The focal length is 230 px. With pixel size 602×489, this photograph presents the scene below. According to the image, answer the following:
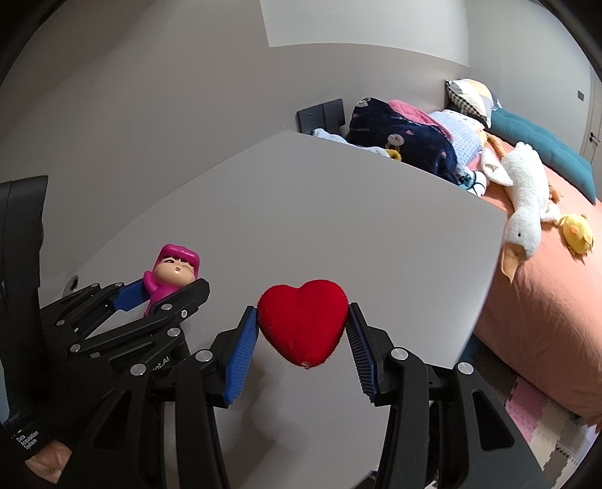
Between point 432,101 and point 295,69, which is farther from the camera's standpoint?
point 432,101

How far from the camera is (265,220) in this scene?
0.290m

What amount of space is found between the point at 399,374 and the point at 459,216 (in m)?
0.266

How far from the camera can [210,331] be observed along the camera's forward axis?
19.8 centimetres

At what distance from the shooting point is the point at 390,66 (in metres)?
0.614

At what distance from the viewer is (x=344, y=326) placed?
4.27 inches

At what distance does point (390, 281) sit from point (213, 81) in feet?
1.474

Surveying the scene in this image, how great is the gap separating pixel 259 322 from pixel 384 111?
621 mm

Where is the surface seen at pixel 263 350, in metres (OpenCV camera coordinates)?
(-0.033, 0.082, 0.182)

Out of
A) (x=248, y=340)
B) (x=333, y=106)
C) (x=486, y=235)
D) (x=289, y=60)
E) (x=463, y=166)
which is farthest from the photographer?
(x=463, y=166)

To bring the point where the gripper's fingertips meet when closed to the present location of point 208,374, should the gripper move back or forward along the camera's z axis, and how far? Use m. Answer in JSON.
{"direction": "back", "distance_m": 0.061}

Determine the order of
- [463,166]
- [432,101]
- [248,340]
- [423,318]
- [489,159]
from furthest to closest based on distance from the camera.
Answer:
1. [432,101]
2. [489,159]
3. [463,166]
4. [423,318]
5. [248,340]

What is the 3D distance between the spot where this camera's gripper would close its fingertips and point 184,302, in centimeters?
7.6

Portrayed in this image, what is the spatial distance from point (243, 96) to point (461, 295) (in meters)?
0.502

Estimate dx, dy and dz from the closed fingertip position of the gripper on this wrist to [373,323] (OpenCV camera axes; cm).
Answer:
(5.9, 2.3, 5.5)

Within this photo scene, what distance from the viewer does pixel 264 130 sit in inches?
18.53

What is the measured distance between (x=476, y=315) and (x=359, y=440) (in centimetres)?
15.3

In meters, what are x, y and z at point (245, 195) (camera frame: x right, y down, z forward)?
(-0.087, -0.089, 0.338)

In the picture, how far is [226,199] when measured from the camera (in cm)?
33.9

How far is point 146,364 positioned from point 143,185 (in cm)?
40.4

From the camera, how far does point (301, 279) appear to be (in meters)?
0.224

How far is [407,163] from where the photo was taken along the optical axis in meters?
0.469

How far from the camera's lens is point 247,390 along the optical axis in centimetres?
15.9

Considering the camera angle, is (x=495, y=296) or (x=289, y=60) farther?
(x=495, y=296)

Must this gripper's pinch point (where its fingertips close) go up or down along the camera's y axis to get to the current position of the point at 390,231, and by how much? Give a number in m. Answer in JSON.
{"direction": "up", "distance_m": 0.062}

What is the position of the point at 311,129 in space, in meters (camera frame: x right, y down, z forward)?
(0.024, -0.329, 0.550)
